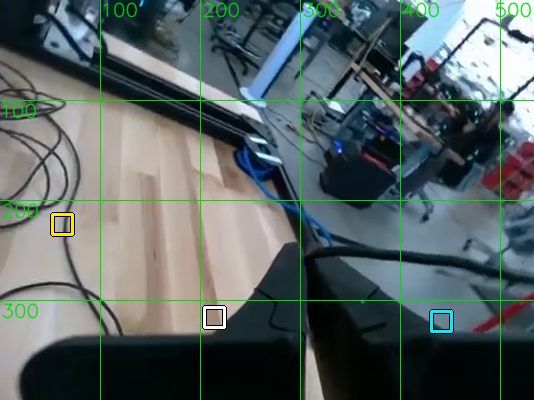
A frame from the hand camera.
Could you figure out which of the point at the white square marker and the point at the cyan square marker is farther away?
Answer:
the point at the cyan square marker
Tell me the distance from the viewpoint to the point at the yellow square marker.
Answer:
around 0.28 meters
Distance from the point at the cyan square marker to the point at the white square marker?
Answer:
around 2.50 meters
